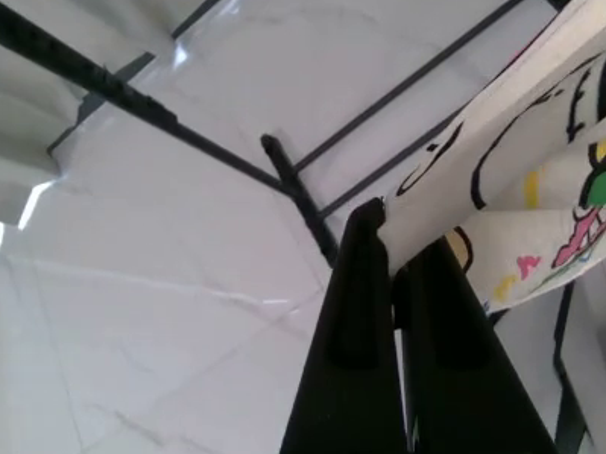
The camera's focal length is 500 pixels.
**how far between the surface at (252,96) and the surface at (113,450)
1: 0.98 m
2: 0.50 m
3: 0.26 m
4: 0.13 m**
1

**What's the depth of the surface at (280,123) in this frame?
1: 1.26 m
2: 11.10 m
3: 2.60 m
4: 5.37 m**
1

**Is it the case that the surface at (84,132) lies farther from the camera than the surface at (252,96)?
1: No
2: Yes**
2

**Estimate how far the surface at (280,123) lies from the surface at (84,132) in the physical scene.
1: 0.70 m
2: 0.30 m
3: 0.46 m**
1

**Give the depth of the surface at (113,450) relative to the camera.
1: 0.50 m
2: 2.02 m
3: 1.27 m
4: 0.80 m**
3

